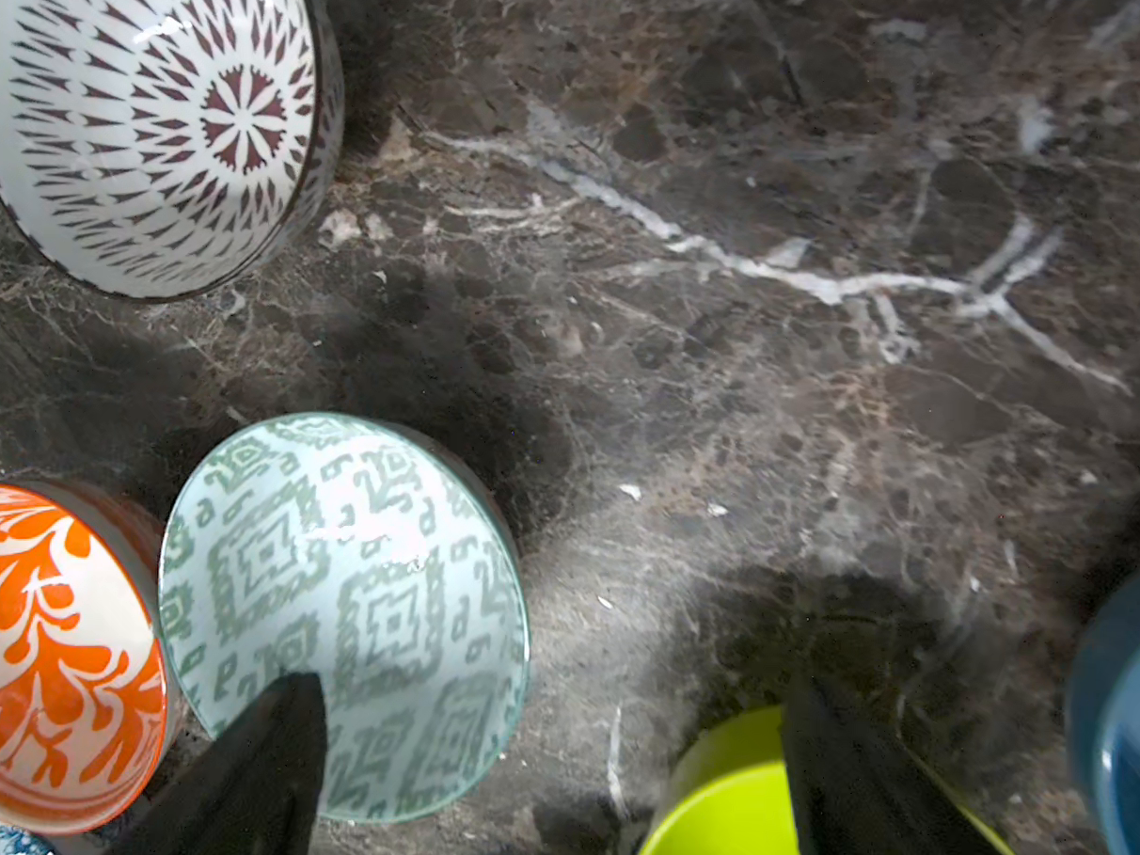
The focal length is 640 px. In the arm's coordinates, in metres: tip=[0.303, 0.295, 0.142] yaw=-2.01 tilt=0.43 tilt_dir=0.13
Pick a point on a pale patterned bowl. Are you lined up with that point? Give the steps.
Pale patterned bowl: pixel (155, 61)
Spot straight below the gripper: (636, 454)
Gap right in the image ≈ -0.161 m
Gap up in the image ≈ 0.123 m
Image right, in the arm's axes = (cos(yaw), sin(yaw)) = (cos(-2.01), sin(-2.01)) = (-0.425, -0.905)
Image up, in the arm's axes = (-sin(yaw), cos(yaw)) = (0.905, -0.425)
Move = gap right × image right + gap up × image up = -0.161 × (-0.425, -0.905) + 0.123 × (0.905, -0.425) = (0.180, 0.093) m
New position = tip + move = (0.303, 0.295) + (0.180, 0.093) = (0.483, 0.388) m
Distance to move = √(0.180² + 0.093²) = 0.203 m
Lined up (within 0.02 m)? 0.203 ≥ 0.02, so no
